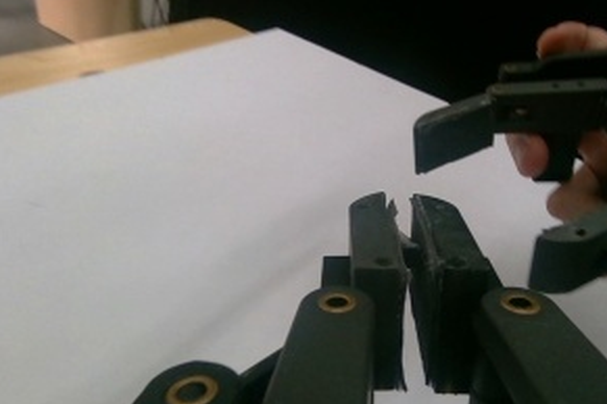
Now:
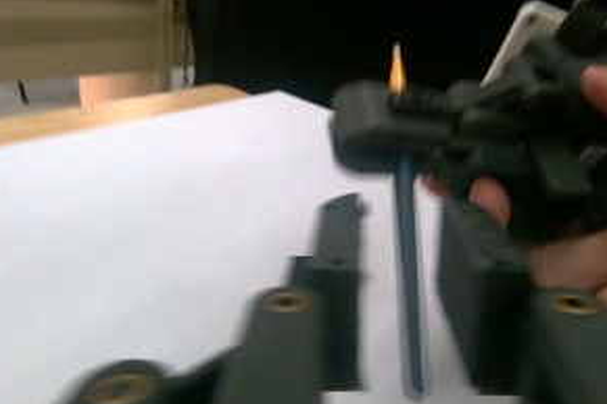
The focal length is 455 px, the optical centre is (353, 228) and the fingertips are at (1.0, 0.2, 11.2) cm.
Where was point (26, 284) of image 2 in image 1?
[89, 236]
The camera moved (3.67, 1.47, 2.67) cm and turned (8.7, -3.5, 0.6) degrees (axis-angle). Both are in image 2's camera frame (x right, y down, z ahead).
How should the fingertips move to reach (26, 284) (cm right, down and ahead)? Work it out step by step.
Same point in image 1: (89, 236)
Lens distortion: small
With the camera's turn undone = (89, 236) rotated by (-8.7, 3.5, -0.6) degrees = (122, 307)
Shift in x = 122 - 26 = 96 px
Pixels from centre = 122 - 353 = -231 px
Depth = (focal length · move right - pixels from centre · move ahead) / shift = (455 · 3.67 - (-231) · 2.67) / 96 = (1669.85 - (-616.77)) / 96 = 2286.62 / 96 = 23.8 cm
Right of the camera ≈ -17.3 cm
Down from the camera ≈ 3.0 cm
Offset = (right, down, depth) - fingertips = (-17.3, 3.0, 23.8) - (1.0, 0.2, 11.2) = (-18.3, 2.8, 12.6) cm
Between the fingers? no
